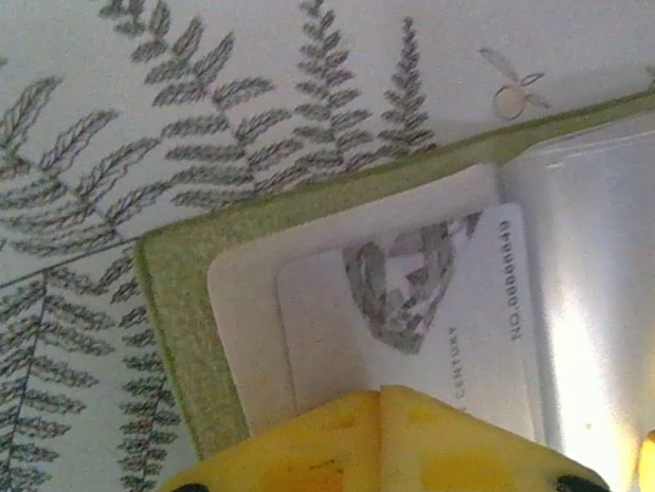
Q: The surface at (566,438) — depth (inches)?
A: 5.6 inches.
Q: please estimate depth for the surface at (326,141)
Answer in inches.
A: 4.3 inches.
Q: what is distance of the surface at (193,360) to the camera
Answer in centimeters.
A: 10.7 centimeters.
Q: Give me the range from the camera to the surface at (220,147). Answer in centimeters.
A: 10.3 centimeters.
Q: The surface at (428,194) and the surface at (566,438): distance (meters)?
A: 0.074 meters.
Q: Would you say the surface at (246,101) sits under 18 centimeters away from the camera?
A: Yes.
